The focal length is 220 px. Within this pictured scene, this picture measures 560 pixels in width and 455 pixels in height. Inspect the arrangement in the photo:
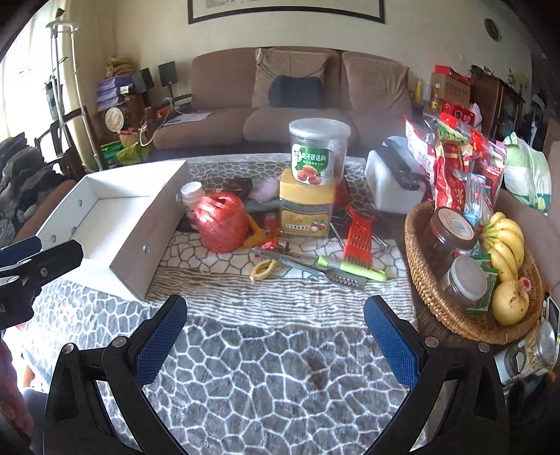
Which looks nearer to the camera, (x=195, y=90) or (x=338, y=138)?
(x=338, y=138)

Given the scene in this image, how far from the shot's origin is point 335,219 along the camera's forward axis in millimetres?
440

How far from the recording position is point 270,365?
0.240 meters

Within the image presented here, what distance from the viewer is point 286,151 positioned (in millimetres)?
1125

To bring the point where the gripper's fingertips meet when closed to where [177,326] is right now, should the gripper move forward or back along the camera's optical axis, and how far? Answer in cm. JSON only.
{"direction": "back", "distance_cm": 3.6}

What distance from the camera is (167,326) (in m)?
0.084

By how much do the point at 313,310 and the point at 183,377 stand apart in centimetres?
21.0

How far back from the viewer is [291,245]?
0.395 metres

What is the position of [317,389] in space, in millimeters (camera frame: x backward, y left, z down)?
(-212, -53, 194)

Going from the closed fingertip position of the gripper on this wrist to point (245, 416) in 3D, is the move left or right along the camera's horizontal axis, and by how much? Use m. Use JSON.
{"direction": "left", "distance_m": 0.036}

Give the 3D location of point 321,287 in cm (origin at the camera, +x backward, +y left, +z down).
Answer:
(-32.6, -7.3, 8.6)

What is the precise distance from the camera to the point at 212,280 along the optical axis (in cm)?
34.0

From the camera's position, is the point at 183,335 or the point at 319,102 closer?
the point at 183,335

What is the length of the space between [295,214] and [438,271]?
10.90 inches

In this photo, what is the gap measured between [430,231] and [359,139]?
3.043 feet

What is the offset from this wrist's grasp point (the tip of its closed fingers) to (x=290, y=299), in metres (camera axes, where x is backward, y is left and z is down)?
(-0.183, -0.022, 0.065)

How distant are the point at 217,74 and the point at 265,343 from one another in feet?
5.817

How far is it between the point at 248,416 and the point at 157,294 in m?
0.241

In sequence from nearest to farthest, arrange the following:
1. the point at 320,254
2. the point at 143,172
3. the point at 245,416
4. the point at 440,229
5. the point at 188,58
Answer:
the point at 245,416
the point at 440,229
the point at 320,254
the point at 143,172
the point at 188,58

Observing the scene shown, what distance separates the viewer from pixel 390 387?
0.198m

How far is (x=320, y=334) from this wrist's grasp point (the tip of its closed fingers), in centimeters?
18.5

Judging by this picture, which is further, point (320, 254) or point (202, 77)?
point (202, 77)

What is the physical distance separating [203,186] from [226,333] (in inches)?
16.42

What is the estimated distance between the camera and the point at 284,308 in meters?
0.301

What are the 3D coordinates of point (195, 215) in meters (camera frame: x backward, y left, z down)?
(-0.356, 0.139, -0.029)

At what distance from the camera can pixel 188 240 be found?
0.410 m

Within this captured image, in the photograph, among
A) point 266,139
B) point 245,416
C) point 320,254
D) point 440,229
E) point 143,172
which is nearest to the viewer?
point 245,416
